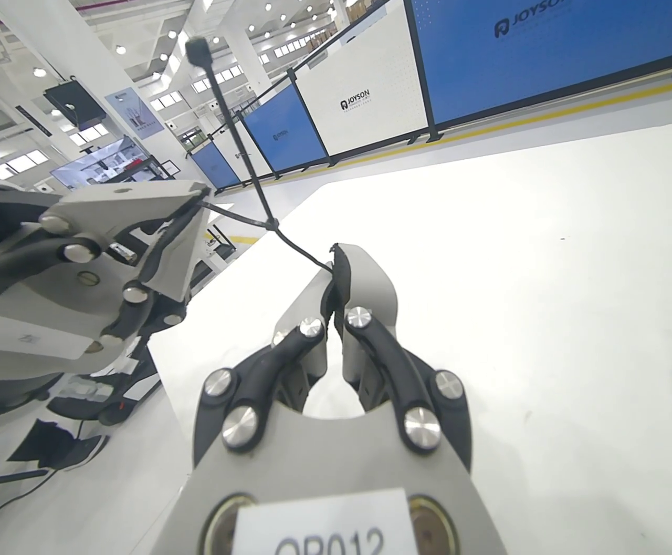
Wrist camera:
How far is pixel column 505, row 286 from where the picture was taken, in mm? I'd say 229 millimetres.
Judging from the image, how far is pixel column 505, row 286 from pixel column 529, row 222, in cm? I get 9.8 centimetres.
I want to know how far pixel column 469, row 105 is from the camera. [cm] Roughly 193.3 centimetres from the viewpoint.
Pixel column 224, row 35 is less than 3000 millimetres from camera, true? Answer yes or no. No
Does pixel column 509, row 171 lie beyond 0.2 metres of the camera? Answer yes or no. Yes
